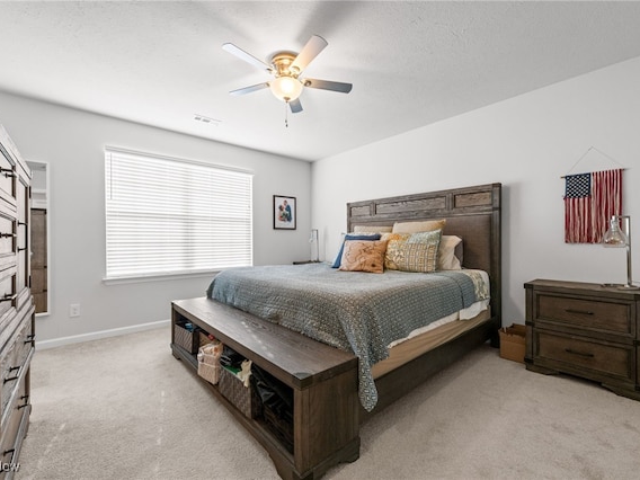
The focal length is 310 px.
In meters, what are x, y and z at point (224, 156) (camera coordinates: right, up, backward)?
(-1.34, 1.18, -4.29)

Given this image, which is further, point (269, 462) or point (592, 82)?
point (592, 82)

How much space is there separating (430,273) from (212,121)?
2.87m

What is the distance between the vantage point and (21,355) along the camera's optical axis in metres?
1.41

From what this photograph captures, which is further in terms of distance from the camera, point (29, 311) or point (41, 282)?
point (41, 282)

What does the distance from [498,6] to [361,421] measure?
2.50 meters

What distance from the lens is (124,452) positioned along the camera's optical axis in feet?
5.10

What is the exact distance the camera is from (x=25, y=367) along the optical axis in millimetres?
1478

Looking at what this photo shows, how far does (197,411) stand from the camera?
6.25ft

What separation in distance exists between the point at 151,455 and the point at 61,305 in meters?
2.42

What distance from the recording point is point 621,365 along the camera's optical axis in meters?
2.08

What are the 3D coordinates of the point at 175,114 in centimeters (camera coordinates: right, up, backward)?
(-157, 136, -330)

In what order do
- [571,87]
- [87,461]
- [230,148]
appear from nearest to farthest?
[87,461] → [571,87] → [230,148]

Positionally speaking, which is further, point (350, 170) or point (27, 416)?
point (350, 170)

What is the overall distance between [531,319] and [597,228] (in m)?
0.93

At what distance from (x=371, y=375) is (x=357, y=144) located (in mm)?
3544

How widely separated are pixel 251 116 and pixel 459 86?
2082 mm

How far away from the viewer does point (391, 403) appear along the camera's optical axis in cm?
188

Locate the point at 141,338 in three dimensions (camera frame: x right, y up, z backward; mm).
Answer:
(-1938, -1069, -3303)

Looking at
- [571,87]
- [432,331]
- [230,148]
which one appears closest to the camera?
[432,331]

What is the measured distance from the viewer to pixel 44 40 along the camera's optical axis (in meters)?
2.05

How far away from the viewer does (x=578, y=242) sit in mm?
2625

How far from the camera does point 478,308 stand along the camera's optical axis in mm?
2779
